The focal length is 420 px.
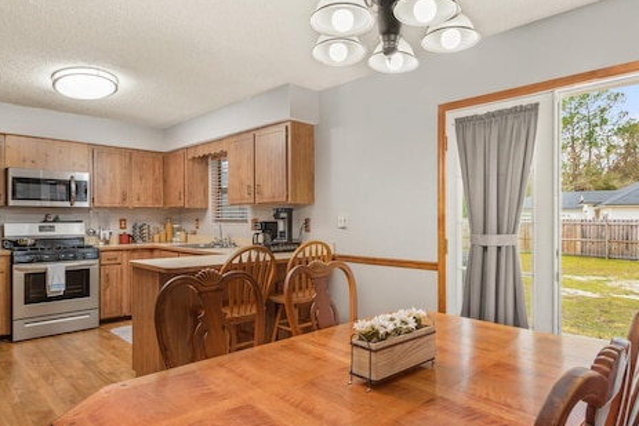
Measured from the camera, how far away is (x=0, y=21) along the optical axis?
2.88 meters

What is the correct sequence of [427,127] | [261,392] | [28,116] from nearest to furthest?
[261,392]
[427,127]
[28,116]

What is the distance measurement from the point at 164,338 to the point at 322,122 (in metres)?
2.97

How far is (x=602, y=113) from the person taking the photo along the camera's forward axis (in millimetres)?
4655

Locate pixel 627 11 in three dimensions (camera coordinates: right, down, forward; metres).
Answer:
(1.67, -1.10, 2.15)

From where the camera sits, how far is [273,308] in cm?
348

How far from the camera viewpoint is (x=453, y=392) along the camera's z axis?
1.11 meters

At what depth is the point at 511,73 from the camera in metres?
2.65

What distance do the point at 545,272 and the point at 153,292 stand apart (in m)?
2.58

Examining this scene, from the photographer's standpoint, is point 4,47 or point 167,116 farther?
point 167,116

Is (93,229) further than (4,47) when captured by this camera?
Yes

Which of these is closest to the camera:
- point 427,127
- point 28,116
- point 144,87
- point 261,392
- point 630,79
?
point 261,392

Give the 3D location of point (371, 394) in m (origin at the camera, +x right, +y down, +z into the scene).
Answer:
(0.14, 0.49, 1.12)

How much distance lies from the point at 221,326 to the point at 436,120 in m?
2.19

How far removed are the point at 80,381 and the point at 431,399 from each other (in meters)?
3.21

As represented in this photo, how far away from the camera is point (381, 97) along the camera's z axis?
3.50 m

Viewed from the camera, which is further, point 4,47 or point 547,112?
point 4,47

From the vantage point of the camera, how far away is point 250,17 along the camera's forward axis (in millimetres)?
2664

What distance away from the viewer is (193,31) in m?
2.90

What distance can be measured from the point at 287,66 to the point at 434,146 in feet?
4.50

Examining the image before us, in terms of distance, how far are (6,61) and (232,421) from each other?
3782 mm

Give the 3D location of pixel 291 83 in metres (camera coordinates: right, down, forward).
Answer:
(-0.24, -1.18, 3.93)

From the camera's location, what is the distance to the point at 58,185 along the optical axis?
510 centimetres
